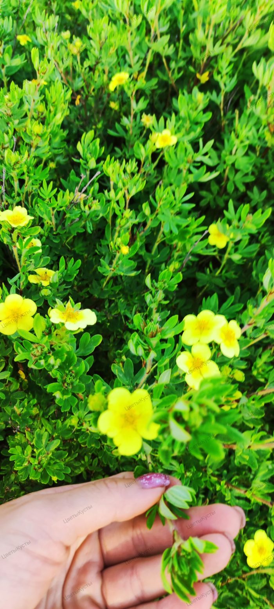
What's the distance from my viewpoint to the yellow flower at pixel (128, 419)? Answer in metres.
0.231
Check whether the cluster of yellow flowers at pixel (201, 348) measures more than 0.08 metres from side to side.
no
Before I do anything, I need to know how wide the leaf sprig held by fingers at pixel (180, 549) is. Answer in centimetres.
2.6
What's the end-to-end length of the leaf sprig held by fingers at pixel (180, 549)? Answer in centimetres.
5.9
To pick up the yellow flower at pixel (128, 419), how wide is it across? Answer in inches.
1.2
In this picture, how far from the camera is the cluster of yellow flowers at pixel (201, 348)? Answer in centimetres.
26.0
